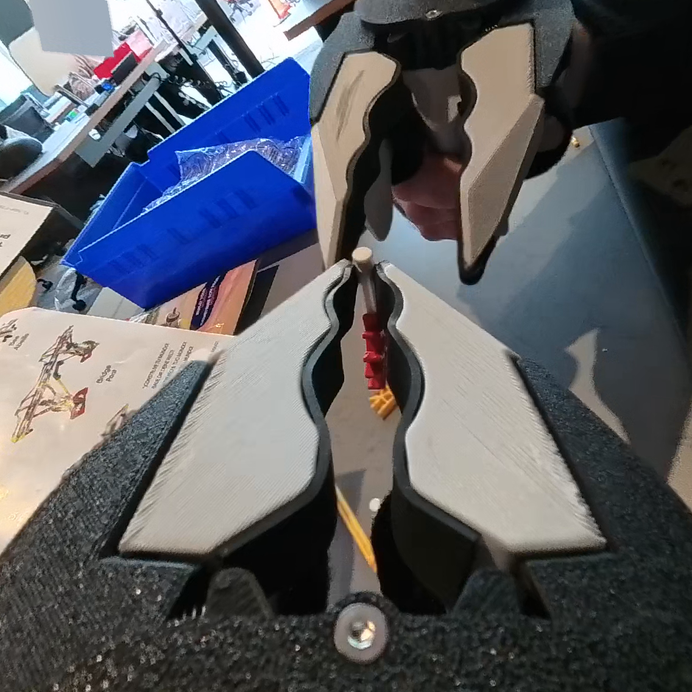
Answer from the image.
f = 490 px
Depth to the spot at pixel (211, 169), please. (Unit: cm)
58.8 cm

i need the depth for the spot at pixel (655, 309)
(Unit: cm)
24.1 cm

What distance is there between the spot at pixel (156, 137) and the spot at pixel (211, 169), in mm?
2847 mm

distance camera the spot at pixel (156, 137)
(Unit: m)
3.024 m

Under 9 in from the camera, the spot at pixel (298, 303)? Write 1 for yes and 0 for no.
1

